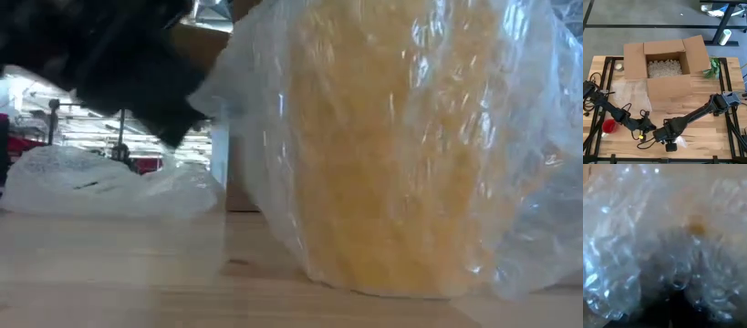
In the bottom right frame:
point (663, 268) / point (720, 167) distance (meters) = 0.056
point (663, 268) range from camera (meters) = 0.087
range to point (696, 271) (meters) = 0.089
point (720, 167) range from camera (meters) = 0.109
point (701, 316) camera range (meters) = 0.065
greater camera distance (point (626, 319), point (672, 240)) = point (672, 240)
measured distance point (672, 240) to point (679, 265) (meters) = 0.009
